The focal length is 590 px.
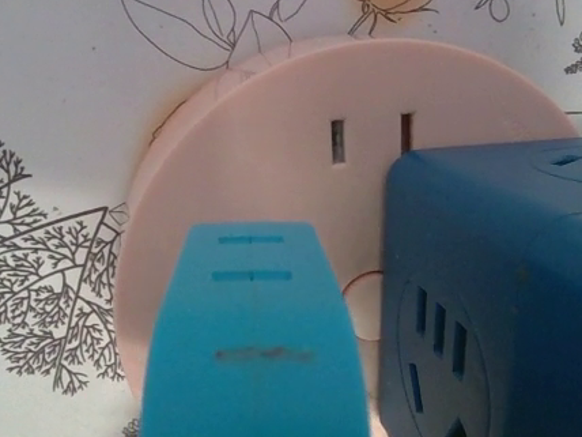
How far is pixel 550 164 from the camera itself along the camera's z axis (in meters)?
0.096

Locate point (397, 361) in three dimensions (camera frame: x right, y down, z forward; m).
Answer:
(0.020, 0.026, 0.111)

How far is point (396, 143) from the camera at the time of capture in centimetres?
11.4

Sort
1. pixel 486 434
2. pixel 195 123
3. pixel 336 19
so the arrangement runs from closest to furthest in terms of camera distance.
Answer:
1. pixel 486 434
2. pixel 195 123
3. pixel 336 19

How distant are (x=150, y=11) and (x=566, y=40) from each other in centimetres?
9.4

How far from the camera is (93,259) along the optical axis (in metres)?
0.132

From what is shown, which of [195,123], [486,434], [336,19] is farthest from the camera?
[336,19]

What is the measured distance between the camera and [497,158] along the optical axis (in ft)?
0.340

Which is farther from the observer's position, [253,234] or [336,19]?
[336,19]

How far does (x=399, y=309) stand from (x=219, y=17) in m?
0.069

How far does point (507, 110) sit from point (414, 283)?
41mm

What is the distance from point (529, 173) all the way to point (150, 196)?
64mm

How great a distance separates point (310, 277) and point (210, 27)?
0.069 m

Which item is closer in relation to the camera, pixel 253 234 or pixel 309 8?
pixel 253 234

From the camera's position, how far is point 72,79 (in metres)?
0.120

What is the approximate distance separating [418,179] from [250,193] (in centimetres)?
3.0

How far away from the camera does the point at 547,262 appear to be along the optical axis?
6.7 centimetres

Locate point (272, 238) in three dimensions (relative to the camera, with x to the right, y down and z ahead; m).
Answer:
(-0.003, 0.003, 0.090)

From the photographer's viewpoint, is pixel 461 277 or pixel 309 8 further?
pixel 309 8

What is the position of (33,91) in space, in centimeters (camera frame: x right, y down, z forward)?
(-5.4, -2.6, 11.9)

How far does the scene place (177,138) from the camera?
4.25 inches

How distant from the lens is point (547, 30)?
138 mm

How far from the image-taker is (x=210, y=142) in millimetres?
108
